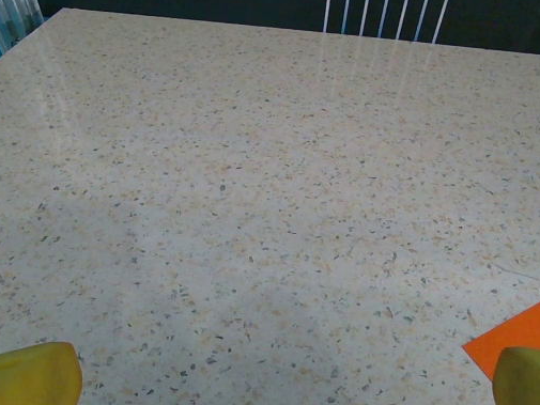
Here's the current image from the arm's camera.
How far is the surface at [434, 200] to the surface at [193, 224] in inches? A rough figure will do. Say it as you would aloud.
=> Six inches
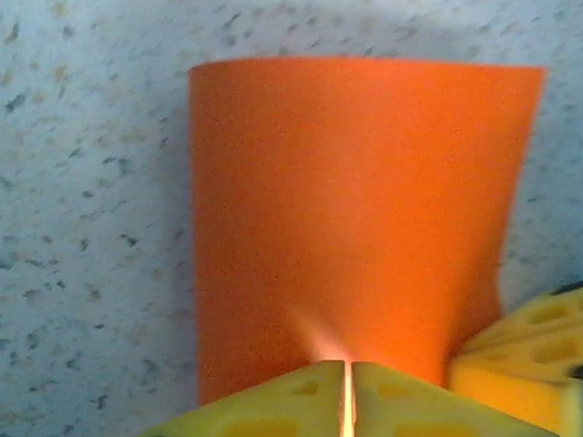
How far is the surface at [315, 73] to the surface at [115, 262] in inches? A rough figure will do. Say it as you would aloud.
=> Two inches
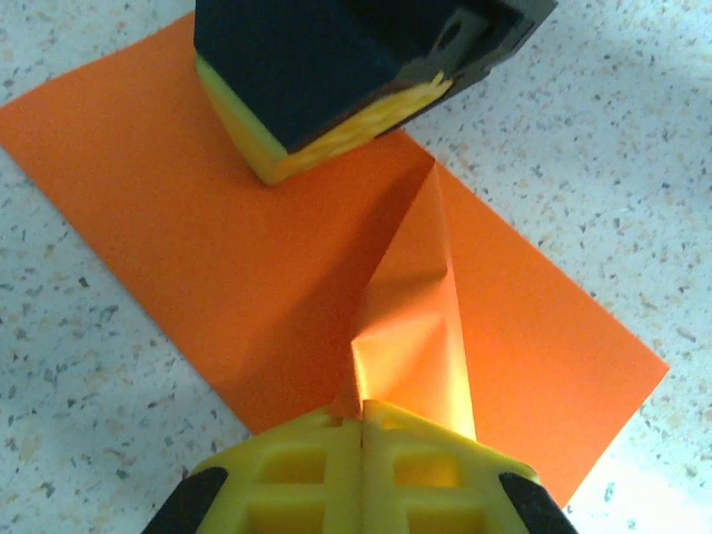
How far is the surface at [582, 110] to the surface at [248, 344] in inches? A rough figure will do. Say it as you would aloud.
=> Six inches
